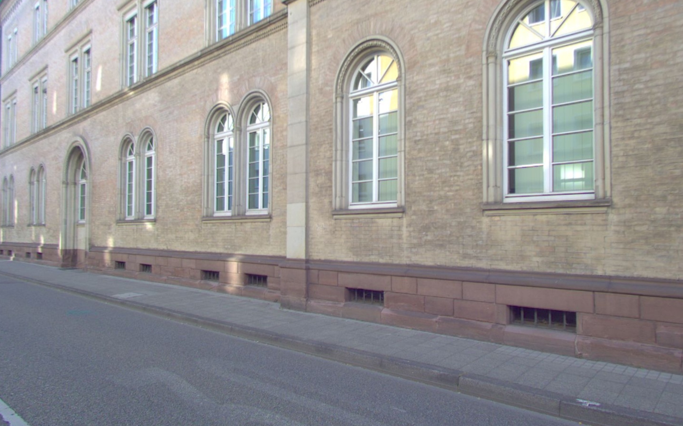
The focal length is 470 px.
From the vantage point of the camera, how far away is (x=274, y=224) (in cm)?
997

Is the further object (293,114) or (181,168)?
(181,168)

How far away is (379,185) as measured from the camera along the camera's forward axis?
8102mm

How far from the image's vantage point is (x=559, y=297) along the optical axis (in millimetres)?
5707

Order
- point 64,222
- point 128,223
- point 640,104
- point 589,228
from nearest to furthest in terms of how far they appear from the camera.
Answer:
1. point 640,104
2. point 589,228
3. point 128,223
4. point 64,222

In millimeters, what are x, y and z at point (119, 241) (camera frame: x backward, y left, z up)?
(-15349, 7251, -905)

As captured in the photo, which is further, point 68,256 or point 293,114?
point 68,256

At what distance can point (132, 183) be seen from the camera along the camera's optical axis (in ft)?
50.1

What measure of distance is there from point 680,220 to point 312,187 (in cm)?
560

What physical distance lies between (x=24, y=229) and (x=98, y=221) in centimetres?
962

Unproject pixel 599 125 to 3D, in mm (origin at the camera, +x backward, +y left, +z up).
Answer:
(-5545, -2974, 985)

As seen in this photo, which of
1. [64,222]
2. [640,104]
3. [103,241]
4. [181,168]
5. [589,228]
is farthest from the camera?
[64,222]

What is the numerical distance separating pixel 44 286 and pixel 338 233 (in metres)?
10.5

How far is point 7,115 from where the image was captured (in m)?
26.8

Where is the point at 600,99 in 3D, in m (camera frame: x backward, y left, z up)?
(-5.59, -3.00, 1.28)

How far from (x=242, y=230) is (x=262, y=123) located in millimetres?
2408

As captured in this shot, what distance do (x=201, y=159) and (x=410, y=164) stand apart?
260 inches

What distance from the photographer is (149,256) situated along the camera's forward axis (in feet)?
44.7

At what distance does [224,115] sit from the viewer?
1187 cm

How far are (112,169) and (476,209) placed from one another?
44.2ft

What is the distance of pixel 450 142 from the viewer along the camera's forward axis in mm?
6903

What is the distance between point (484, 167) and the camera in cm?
651
